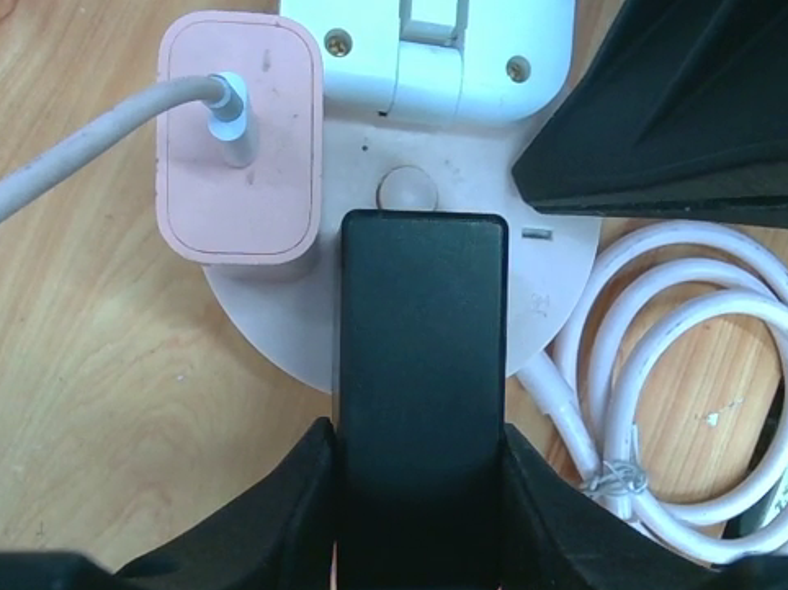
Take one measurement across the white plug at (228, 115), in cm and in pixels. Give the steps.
Physical size ≈ 1.6 cm
Edge pixels: (220, 72), (239, 167)
Size in pixels = √((239 - 220)² + (167 - 72)²) = 97 px
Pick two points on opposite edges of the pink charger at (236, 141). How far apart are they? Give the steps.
Physical size ≈ 2.7 cm
Edge pixels: (157, 140), (320, 144)
Size in pixels = √((320 - 157)² + (144 - 140)²) = 163 px
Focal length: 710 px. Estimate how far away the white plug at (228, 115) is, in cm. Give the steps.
Depth = focal length · physical size / size in pixels = 710 · 1.6 / 97 = 11.7 cm
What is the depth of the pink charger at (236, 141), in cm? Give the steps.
Depth = focal length · physical size / size in pixels = 710 · 2.7 / 163 = 11.8 cm
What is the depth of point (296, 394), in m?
0.191
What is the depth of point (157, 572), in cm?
6.8
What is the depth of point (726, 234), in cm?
21.9
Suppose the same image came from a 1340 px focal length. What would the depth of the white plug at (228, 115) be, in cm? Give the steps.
Depth = focal length · physical size / size in pixels = 1340 · 1.6 / 97 = 22.1 cm
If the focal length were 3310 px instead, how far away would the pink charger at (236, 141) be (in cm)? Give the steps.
Depth = focal length · physical size / size in pixels = 3310 · 2.7 / 163 = 54.8 cm
